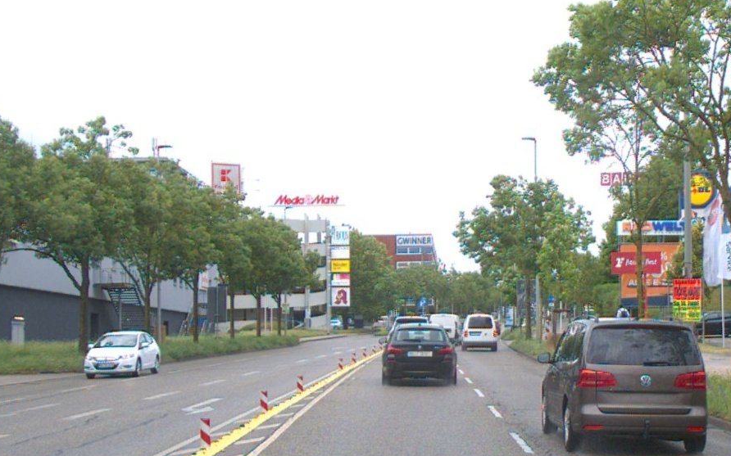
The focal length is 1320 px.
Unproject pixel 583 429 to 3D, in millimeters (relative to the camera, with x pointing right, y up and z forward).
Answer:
(2571, -2264, 15421)

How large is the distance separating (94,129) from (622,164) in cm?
3002

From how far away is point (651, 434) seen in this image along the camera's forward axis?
49.1 ft

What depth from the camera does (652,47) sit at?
22.1 meters

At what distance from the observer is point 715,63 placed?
21953 millimetres

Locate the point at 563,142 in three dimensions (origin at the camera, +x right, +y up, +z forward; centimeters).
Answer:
(488, 201, 3246)

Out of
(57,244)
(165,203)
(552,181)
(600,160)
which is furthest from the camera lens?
(552,181)

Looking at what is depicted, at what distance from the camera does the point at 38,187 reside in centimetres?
4558

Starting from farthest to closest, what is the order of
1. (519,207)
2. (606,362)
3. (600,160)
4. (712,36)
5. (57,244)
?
(519,207)
(57,244)
(600,160)
(712,36)
(606,362)

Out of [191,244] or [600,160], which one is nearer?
[600,160]

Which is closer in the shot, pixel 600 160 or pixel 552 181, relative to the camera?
pixel 600 160

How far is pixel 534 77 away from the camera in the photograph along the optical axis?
2401 centimetres

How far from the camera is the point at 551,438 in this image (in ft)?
59.4

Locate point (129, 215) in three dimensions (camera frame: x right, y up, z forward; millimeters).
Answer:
(-9291, 446, 52944)

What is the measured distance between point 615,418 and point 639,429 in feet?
0.96

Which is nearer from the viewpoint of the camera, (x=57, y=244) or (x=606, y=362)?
(x=606, y=362)

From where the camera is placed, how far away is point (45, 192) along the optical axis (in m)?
45.7

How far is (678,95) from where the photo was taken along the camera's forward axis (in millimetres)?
21277

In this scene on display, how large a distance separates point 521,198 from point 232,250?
51.9ft

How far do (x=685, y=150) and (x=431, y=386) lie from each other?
8.72m

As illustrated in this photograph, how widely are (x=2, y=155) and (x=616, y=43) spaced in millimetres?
28777

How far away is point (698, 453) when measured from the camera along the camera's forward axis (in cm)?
1564

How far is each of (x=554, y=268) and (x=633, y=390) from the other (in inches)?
1877
